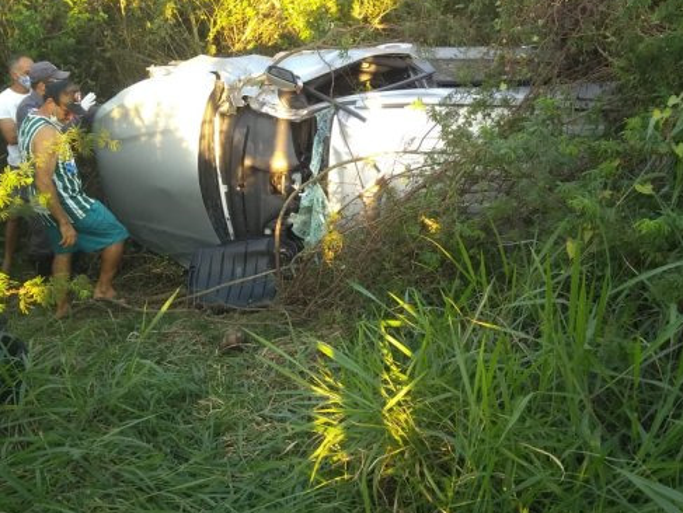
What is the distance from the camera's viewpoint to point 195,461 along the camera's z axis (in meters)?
3.79

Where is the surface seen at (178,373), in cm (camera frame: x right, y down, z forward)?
(-78, 56, 458)

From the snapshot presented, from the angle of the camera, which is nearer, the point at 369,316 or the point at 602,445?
the point at 602,445

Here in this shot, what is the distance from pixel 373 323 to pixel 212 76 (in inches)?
111

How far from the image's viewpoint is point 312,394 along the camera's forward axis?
3.84 metres

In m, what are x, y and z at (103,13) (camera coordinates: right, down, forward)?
(-2.03, -2.08, 8.16)

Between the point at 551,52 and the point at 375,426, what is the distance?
2470 millimetres

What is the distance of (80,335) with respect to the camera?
505 cm

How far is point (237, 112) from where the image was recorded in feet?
20.4

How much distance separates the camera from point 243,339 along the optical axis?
509 centimetres

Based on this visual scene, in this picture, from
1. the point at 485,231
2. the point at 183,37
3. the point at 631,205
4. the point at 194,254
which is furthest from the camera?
the point at 183,37

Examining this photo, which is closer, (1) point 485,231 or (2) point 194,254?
(1) point 485,231

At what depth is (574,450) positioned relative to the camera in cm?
317

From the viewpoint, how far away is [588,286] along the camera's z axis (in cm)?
391

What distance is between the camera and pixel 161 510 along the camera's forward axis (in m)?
3.51

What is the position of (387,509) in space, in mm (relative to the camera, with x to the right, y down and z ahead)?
(160, 878, 3331)

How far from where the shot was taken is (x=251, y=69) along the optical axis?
6.82 m

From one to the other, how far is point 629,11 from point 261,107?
2.53 meters

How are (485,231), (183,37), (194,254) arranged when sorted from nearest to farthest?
(485,231), (194,254), (183,37)

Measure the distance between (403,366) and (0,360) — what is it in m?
1.62

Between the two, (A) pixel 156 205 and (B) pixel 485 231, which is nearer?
(B) pixel 485 231

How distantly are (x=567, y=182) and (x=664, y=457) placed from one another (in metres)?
1.44

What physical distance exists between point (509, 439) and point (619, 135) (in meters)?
1.86
